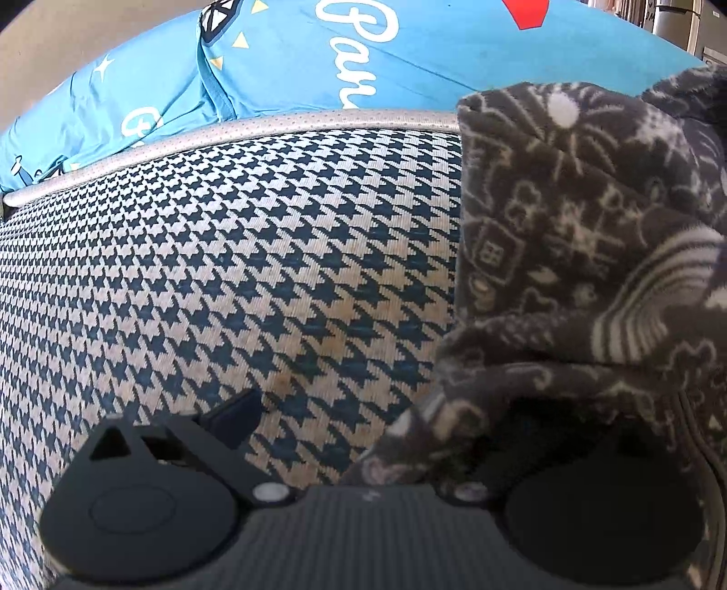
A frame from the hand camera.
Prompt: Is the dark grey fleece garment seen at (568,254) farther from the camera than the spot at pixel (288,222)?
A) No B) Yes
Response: A

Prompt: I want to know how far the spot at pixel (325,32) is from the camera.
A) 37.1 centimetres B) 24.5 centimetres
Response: B

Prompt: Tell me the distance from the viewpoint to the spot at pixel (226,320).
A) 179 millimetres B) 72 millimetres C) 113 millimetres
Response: A

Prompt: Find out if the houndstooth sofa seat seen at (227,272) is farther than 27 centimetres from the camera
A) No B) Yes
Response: A

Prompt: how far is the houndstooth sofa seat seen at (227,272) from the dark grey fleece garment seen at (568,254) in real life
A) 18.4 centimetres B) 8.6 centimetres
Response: A

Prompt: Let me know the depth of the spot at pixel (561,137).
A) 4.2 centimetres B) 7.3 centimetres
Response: B

